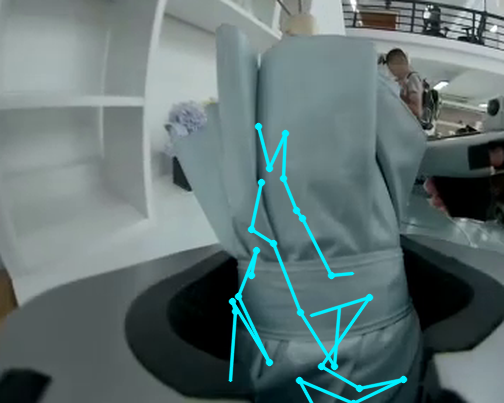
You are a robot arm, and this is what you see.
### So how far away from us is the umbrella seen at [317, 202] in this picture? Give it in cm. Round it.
8

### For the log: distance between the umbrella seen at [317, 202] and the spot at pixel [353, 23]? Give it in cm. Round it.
498

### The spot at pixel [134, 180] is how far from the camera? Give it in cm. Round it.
46

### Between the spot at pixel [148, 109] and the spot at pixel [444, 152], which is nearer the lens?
spot at pixel [444, 152]

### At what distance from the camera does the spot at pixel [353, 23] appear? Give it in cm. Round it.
296

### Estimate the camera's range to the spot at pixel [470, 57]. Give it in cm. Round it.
184

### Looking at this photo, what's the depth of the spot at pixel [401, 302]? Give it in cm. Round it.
8

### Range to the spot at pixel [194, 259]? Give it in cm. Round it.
9

